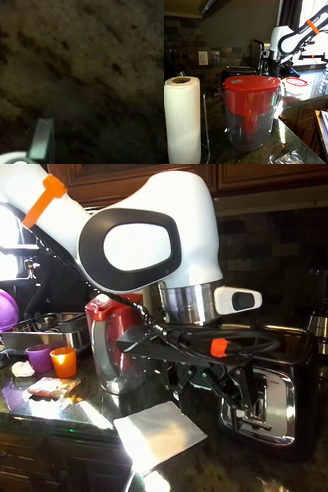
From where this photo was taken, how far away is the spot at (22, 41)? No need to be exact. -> 26 centimetres.
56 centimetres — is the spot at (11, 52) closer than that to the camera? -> Yes.
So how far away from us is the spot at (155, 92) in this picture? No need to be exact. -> 27 centimetres.
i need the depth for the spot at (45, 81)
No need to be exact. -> 27 centimetres.
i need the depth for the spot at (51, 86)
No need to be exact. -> 27 centimetres.
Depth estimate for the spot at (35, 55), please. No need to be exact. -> 27 centimetres.
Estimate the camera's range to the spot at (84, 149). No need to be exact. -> 29 centimetres.
